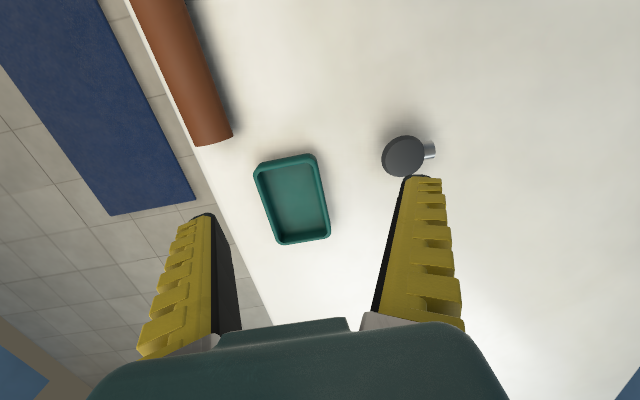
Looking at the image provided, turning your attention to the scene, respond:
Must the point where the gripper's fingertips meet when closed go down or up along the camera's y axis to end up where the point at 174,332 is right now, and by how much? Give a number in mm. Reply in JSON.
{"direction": "down", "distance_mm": 29}

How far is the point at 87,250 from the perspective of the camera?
153.1 centimetres

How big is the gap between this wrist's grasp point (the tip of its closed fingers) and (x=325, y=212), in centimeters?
16.9

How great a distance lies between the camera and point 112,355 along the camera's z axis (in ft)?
6.79

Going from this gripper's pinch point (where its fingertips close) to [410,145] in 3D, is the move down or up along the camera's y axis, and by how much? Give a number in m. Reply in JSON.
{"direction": "up", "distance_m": 0.069}

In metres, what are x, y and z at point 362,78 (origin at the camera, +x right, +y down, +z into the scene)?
(0.047, -0.136, 0.262)

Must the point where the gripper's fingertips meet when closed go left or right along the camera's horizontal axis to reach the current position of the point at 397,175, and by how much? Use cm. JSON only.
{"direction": "right", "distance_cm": 9.7}

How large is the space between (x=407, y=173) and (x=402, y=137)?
0.138 ft

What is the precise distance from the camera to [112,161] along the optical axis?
122.9cm

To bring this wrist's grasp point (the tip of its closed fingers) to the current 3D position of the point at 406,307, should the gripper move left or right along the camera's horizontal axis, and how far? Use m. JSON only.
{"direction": "right", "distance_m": 0.028}

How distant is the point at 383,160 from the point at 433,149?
5.6 centimetres

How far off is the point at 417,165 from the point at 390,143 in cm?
4.1

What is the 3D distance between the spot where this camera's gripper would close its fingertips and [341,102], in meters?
0.18

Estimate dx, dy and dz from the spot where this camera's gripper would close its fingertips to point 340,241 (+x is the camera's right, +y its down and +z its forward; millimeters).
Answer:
(38, 56, 225)

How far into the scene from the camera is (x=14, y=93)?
1.10 meters

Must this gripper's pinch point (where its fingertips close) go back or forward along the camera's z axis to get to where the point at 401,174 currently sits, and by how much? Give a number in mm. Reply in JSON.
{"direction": "forward", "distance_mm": 133}

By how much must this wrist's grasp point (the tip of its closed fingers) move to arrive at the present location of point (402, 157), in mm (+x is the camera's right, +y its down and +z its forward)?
(99, -57, 123)

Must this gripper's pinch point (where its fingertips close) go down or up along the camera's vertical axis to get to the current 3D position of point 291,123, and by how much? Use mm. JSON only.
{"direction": "up", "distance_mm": 102}

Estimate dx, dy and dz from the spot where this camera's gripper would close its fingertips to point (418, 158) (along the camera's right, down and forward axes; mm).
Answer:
(117, -56, 124)

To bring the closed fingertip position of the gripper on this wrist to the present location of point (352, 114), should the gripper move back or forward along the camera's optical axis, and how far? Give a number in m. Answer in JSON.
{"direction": "forward", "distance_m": 0.139}
